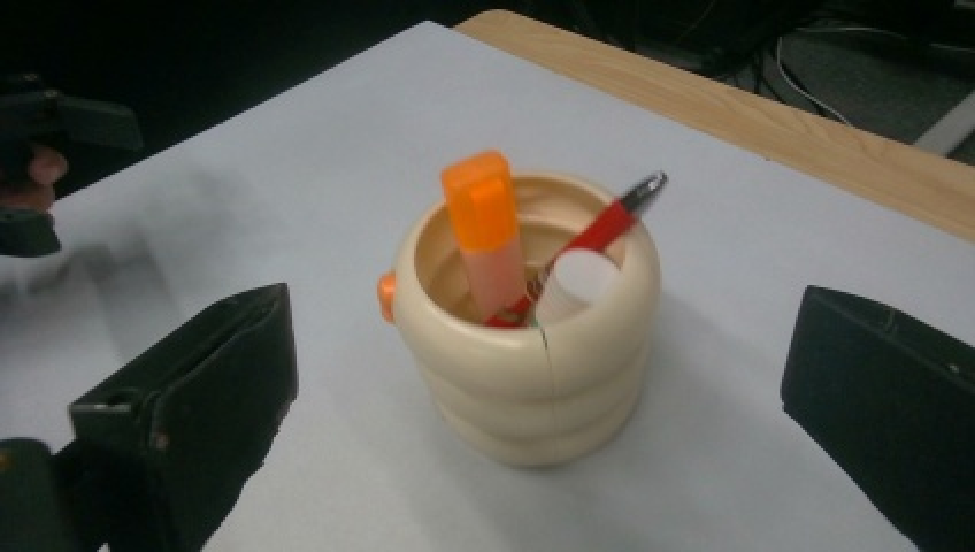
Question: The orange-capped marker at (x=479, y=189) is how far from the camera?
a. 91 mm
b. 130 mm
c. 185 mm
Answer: c

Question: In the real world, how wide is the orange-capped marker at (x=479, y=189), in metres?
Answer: 0.026 m

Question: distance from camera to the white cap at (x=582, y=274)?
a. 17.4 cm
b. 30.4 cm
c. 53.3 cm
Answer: a

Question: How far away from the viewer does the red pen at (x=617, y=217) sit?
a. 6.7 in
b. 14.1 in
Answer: a

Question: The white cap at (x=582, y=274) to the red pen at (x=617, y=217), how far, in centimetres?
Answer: 2.3 cm

